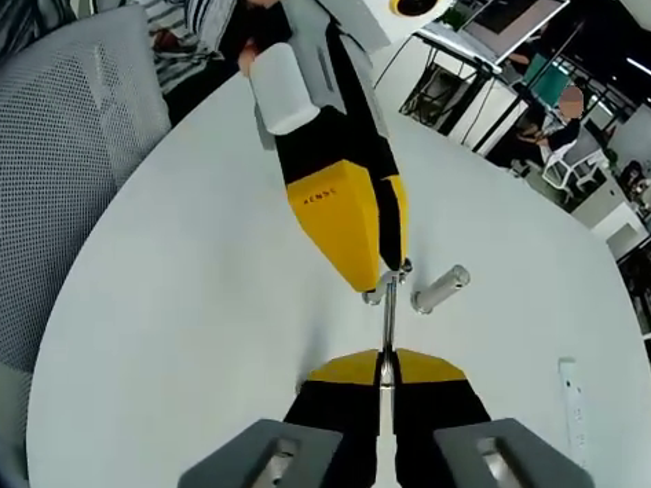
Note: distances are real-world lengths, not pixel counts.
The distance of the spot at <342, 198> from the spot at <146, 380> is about 18.8 cm.
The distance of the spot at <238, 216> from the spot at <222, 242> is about 3.3 cm.
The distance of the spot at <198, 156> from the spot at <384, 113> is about 34.4 cm.
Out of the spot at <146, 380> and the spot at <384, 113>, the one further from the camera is the spot at <384, 113>.
